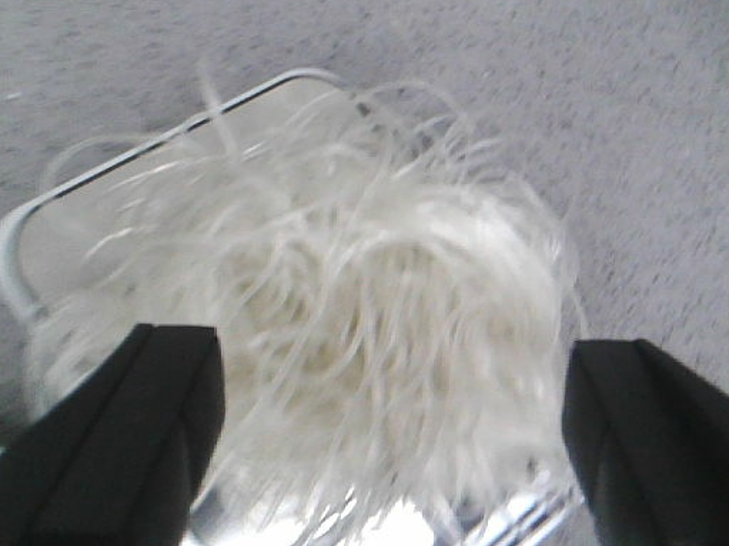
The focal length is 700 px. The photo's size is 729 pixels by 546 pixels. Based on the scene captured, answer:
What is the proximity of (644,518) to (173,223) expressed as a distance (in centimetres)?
20.0

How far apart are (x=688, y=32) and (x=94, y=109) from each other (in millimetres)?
295

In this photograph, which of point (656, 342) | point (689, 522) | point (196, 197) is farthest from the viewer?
point (656, 342)

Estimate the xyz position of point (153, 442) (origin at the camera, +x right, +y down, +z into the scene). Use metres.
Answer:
(-0.024, 0.019, 0.083)

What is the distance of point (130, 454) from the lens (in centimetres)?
8.1

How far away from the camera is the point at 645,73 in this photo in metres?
0.35

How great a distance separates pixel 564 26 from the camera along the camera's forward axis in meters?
0.34

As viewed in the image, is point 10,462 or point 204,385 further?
point 204,385

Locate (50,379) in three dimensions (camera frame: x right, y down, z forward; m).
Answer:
(-0.099, 0.033, 0.232)

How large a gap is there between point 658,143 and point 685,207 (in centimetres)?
3.4

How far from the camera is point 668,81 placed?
0.35 meters

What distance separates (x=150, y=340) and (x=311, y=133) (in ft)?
0.56

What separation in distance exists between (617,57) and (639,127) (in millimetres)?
39

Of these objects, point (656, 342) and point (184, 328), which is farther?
point (656, 342)

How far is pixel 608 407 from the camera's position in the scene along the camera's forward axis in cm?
9.2

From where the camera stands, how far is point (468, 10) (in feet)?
1.09

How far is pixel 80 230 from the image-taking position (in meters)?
0.24

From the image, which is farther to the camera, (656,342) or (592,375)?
(656,342)

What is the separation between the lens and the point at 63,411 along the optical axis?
0.292 ft

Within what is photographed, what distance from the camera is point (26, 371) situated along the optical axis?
26.4cm

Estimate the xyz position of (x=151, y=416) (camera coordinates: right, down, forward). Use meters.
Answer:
(-0.026, 0.017, 0.088)

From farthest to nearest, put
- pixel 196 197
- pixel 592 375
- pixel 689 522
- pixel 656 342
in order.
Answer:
pixel 656 342 → pixel 196 197 → pixel 592 375 → pixel 689 522

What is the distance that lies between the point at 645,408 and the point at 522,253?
11.9 cm
